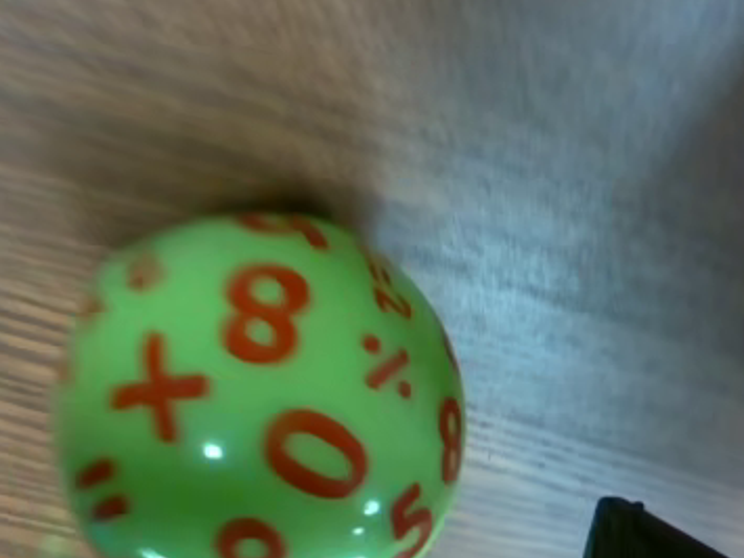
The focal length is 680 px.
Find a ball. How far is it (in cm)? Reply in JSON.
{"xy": [260, 414], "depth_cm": 8.1}
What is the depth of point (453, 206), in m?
0.124
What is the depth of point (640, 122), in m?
0.113
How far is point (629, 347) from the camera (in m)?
0.153
